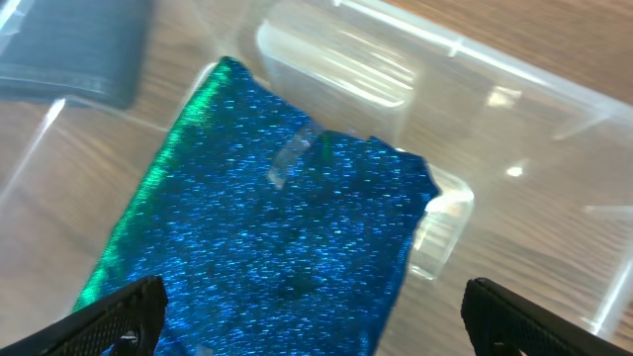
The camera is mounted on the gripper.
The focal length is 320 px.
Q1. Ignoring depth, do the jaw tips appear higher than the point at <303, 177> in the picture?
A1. no

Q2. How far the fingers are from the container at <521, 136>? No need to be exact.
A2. 9 in

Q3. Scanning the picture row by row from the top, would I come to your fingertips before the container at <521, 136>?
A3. no

